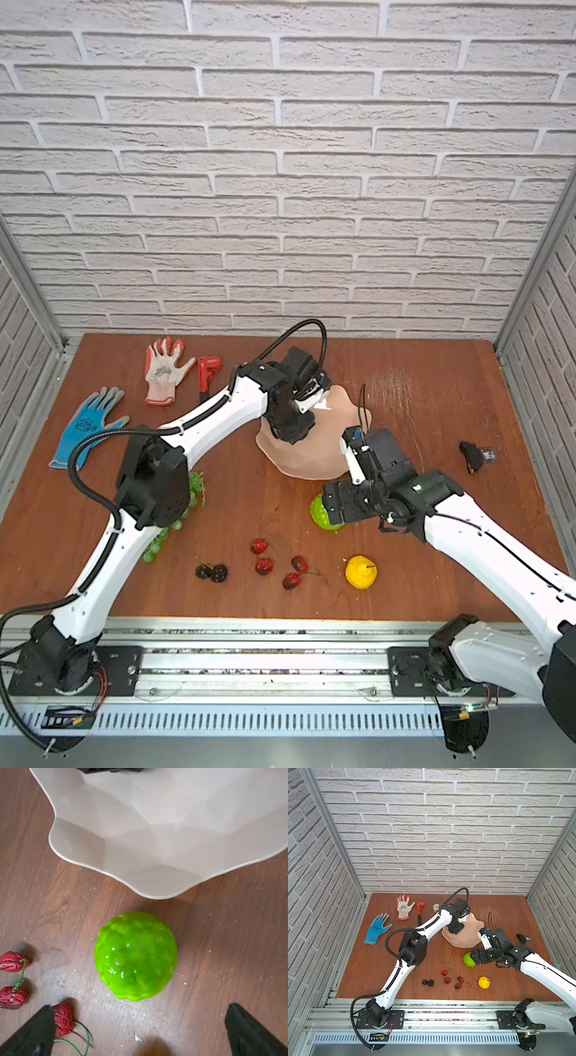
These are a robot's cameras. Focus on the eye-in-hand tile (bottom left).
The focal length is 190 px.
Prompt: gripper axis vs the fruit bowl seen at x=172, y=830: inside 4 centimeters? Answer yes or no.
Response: No

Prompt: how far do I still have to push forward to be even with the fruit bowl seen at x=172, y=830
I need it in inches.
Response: 6.4

